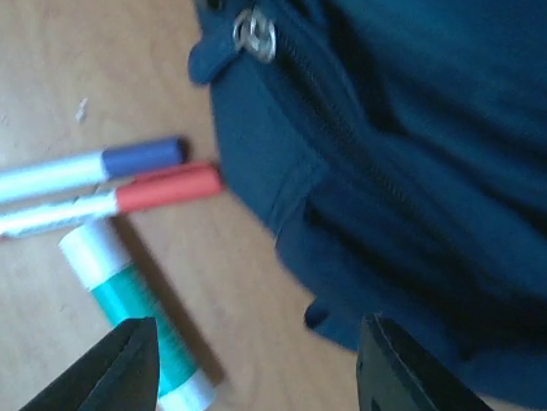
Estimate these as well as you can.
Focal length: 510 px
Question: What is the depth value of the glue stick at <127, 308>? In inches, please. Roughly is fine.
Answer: Around 7 inches.

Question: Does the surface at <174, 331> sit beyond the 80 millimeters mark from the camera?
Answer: Yes.

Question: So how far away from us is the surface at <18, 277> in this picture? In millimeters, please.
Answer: It's about 207 millimeters away.

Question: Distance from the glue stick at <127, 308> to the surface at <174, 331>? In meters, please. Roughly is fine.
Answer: I get 0.02 meters.

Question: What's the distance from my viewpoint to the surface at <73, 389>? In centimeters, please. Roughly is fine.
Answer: 7 centimeters, roughly.

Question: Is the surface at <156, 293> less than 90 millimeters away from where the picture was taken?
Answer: No.

